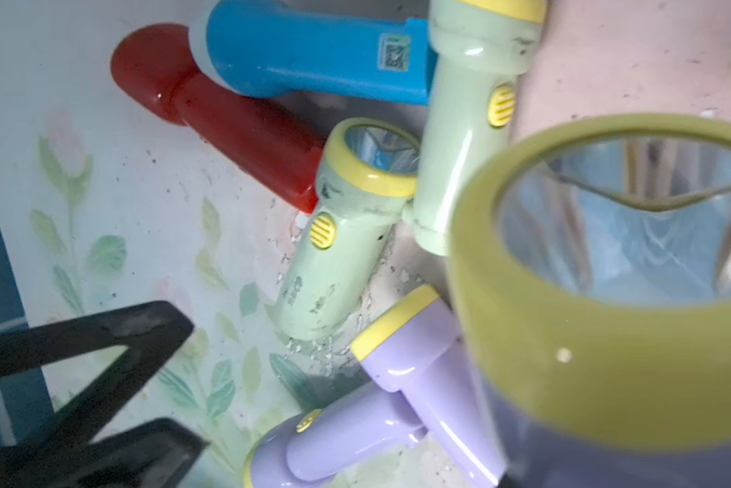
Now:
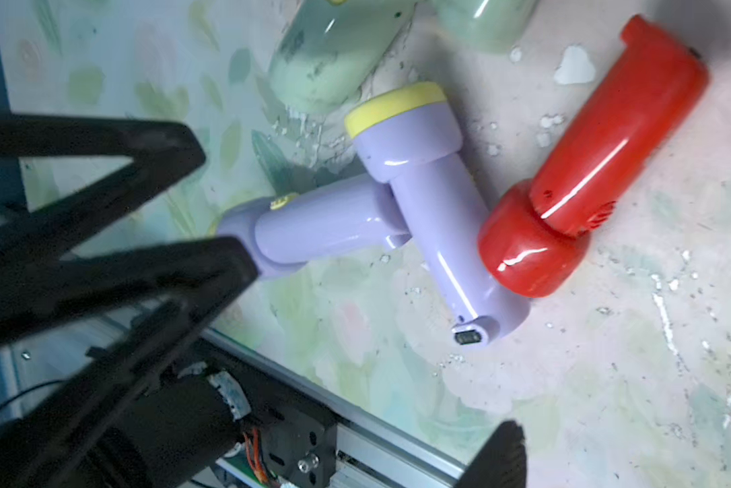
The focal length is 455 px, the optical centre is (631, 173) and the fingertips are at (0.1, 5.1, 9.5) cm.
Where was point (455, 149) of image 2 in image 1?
[454, 339]
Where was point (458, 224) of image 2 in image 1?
[469, 405]
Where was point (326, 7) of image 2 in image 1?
[316, 253]
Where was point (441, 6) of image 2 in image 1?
[415, 228]
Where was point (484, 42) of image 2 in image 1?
[454, 248]
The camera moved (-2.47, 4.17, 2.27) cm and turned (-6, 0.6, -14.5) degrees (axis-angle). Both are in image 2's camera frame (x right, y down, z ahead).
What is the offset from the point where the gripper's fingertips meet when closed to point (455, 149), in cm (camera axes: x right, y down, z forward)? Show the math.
Match in image 1: (454, 339)
Lens distortion: small, but non-square pixels can throw off triangulation
Depth by eye ≈ 22.3 cm
Right of the camera = (x - centre x) × depth / focal length = (455 - 631) × 22.3 / 455 = -8.6 cm
Down from the camera = (y - centre y) × depth / focal length = (149 - 173) × 22.3 / 455 = -1.2 cm
Offset = (right, down, depth) - fingertips = (-8.6, -1.2, 22.3) - (0.1, 5.1, 9.5) = (-8.7, -6.3, 12.8) cm
Between the fingers? no
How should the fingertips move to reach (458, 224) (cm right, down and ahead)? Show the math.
Match in image 1: (469, 405)
Lens distortion: small, but non-square pixels can throw off triangulation
Depth by eye ≈ 21.4 cm
Right of the camera ≈ -8.1 cm
Down from the camera ≈ 2.2 cm
Offset = (right, down, depth) - fingertips = (-8.1, 2.2, 21.4) - (0.1, 5.1, 9.5) = (-8.2, -2.9, 11.9) cm
Between the fingers? no
